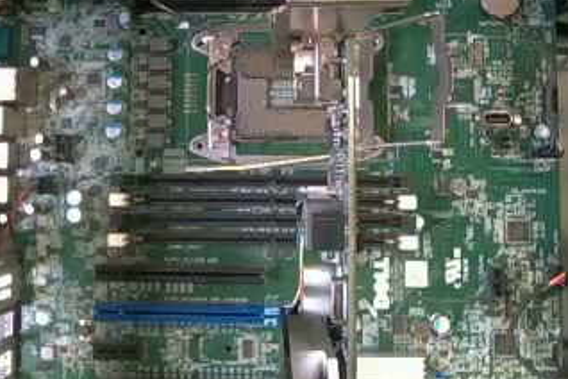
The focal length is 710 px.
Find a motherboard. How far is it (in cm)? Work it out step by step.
Position in the image: (175, 129)
Edge pixels: (6, 215), (557, 199)
Apparent size = sqrt((557 - 6)**2 + (215 - 199)**2) = 551 px
True size ~ 28.7 cm
Depth = focal length * true size / apparent size = 710 * 28.7 / 551 = 37.0 cm
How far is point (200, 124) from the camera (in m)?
0.38
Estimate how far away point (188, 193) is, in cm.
37.2
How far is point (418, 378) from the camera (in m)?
0.35
